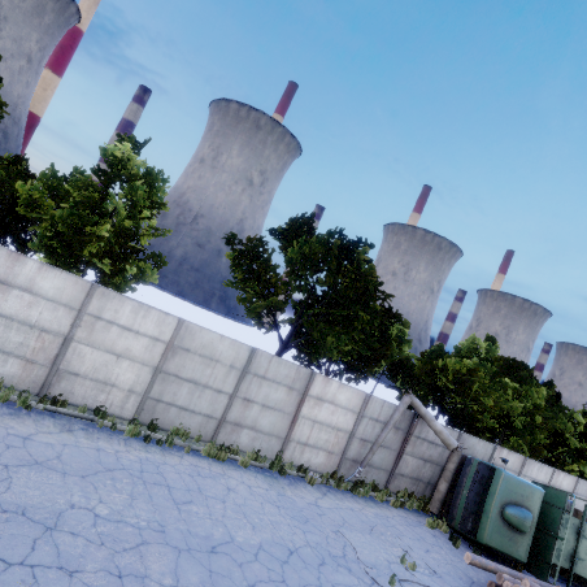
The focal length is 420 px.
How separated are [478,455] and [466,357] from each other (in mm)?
19708

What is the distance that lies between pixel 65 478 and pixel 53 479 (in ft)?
0.90

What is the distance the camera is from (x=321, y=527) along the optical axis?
12586 mm

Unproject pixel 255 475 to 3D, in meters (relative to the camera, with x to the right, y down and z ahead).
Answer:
(-1.29, 6.09, 14.07)

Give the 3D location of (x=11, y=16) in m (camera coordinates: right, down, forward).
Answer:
(-49.60, -48.67, 70.31)

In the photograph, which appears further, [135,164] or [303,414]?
[303,414]

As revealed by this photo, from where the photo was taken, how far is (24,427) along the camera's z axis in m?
10.4

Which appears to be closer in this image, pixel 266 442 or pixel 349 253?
pixel 266 442

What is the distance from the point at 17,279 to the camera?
38.5 feet

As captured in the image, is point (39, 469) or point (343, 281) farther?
point (343, 281)

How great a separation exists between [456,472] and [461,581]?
19.4 ft

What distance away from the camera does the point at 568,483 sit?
25.2 m

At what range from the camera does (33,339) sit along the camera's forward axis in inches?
477

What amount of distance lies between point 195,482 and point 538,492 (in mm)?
13180

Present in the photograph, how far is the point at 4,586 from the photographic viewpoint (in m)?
6.07

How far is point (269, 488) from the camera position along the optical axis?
1358 centimetres

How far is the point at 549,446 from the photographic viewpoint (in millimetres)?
28757

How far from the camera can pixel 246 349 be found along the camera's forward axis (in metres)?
15.1

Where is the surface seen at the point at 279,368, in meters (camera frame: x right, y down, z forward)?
(-0.54, 2.85, 16.01)

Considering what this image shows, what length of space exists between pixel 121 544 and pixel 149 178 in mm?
11324

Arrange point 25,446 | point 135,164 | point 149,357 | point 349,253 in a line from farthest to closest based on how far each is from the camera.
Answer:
1. point 349,253
2. point 135,164
3. point 149,357
4. point 25,446

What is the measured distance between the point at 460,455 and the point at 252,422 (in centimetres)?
947

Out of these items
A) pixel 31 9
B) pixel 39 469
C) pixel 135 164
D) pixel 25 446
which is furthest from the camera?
pixel 31 9
